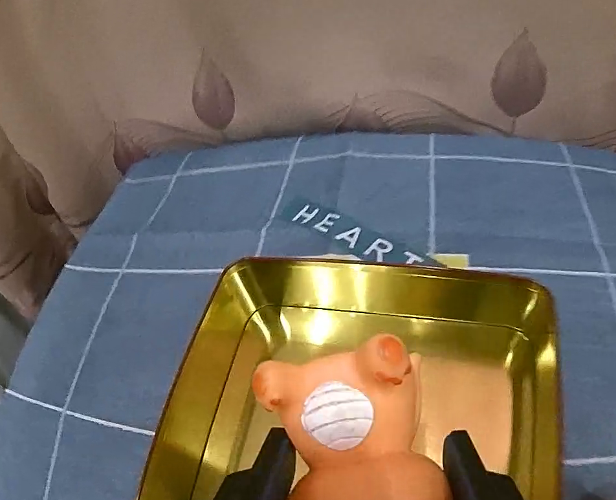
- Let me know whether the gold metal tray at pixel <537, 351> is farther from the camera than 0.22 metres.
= No.
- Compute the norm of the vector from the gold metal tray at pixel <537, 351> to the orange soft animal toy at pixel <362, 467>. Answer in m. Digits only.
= 0.124
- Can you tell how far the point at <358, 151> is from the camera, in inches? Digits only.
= 13.7
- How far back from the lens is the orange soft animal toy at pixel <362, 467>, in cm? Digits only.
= 8.8
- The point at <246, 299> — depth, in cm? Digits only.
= 23.1
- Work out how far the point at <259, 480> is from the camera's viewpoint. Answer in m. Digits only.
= 0.082
